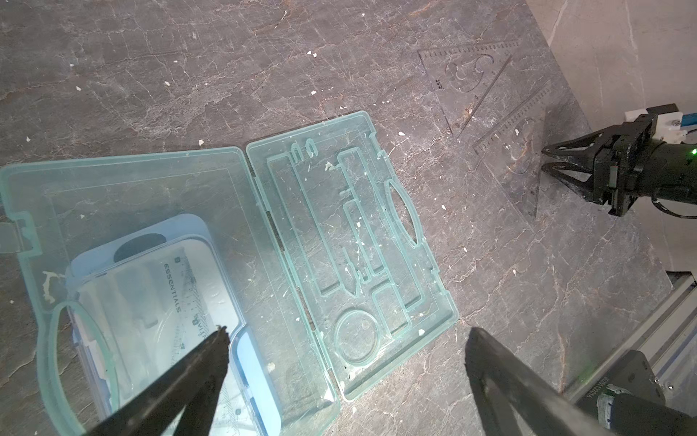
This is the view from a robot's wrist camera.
Along the viewing direction, how far away is the surface at (238, 422)?
(1) 200 mm
(2) 436 mm
-> (1) 200 mm
Along the viewing direction, how far away is the surface at (400, 184)?
(1) 167 mm
(2) 302 mm
-> (2) 302 mm
Along the viewing direction, how far away is the surface at (147, 270)?
(1) 197 mm
(2) 369 mm
-> (1) 197 mm
Along the viewing direction, how far away is the surface at (379, 290)?
(1) 266 mm
(2) 2259 mm
(3) 1107 mm
(4) 542 mm
-> (1) 266 mm
Along the viewing direction, how far away is the surface at (509, 387)?
(1) 71 mm
(2) 143 mm
-> (1) 71 mm
